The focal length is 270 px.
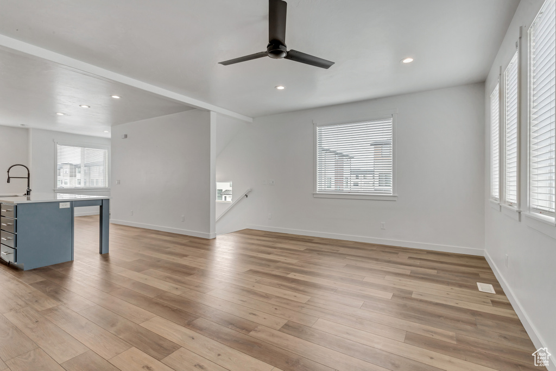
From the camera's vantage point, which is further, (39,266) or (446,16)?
(39,266)

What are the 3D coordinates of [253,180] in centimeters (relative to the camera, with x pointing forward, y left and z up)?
(638, 58, 13)

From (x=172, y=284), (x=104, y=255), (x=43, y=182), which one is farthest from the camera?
(x=43, y=182)

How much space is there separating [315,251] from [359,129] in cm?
239

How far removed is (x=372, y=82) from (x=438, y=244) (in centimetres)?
276

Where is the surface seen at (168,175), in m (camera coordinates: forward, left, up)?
(5.99, 2.40, 0.23)

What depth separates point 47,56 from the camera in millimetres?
3025

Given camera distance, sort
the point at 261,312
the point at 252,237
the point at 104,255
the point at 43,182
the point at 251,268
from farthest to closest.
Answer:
the point at 43,182
the point at 252,237
the point at 104,255
the point at 251,268
the point at 261,312

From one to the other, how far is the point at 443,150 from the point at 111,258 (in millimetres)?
5316

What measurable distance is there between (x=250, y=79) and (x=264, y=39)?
3.72ft

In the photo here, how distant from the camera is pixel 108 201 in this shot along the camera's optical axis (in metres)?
4.27

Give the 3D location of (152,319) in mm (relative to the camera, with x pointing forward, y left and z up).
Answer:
(2221, 1016, -1085)

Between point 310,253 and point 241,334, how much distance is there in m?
2.39

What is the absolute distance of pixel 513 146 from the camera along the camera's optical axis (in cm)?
262

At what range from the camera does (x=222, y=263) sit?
3756 mm

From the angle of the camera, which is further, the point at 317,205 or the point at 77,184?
the point at 77,184

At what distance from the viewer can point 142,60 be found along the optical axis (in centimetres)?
328

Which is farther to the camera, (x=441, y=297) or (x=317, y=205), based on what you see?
(x=317, y=205)

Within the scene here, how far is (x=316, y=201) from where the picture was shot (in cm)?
552

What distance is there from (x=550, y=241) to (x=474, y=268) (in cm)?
223

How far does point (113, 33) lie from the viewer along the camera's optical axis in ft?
8.84

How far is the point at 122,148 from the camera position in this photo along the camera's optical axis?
6.90 metres

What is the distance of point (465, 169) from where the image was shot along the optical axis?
13.8 ft
